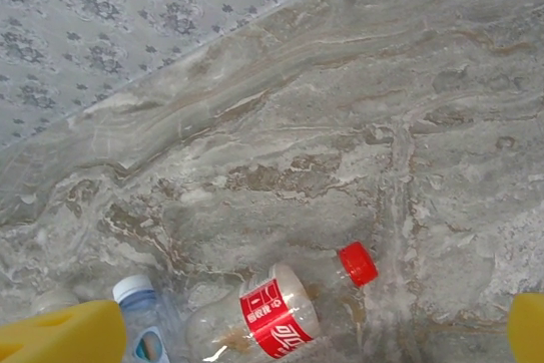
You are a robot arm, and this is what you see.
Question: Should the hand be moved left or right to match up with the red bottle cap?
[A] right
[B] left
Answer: A

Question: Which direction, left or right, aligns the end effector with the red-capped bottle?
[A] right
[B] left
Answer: B

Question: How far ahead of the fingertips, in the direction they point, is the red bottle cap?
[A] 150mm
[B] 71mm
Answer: A

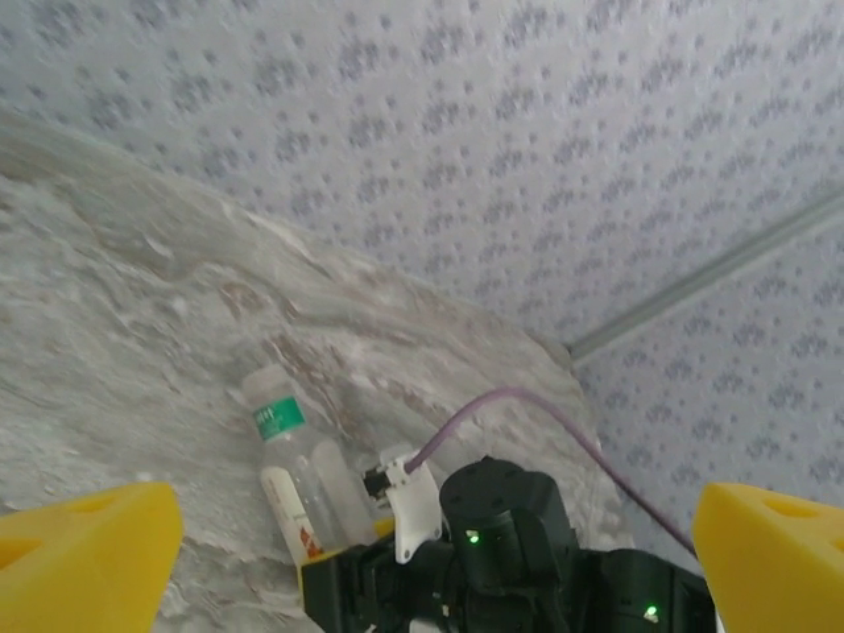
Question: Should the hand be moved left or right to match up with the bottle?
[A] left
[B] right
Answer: A

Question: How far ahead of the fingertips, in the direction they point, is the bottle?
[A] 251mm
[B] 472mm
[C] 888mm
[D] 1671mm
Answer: A

